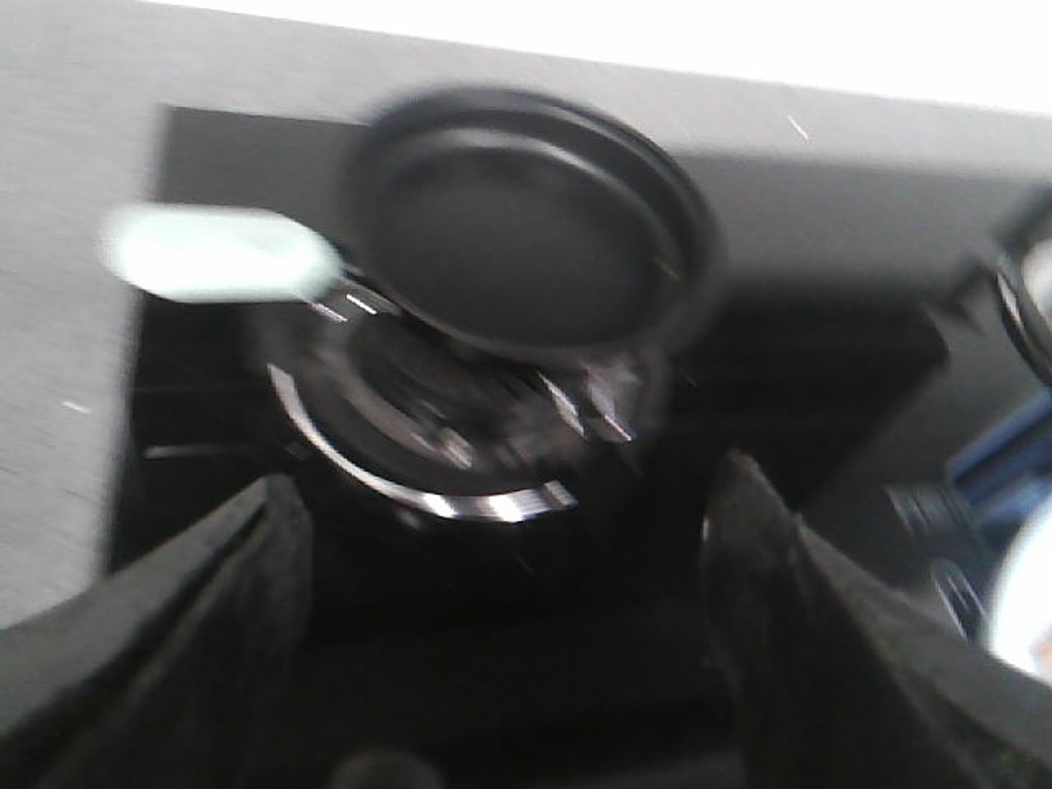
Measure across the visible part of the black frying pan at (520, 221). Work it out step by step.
Real span ≈ 15.3 cm
Edge pixels: (349, 192), (718, 265)
Apparent span = √((718 - 349)² + (265 - 192)²) = 376 px
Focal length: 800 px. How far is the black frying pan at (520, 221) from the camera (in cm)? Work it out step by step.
Depth = focal length · real span / apparent span = 800 · 15.3 / 376 = 32.6 cm
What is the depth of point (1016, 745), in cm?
6.0
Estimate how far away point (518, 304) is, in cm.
32.4
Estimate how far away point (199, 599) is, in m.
0.08
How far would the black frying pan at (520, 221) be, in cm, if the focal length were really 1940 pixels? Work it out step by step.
Depth = focal length · real span / apparent span = 1940 · 15.3 / 376 = 78.9 cm
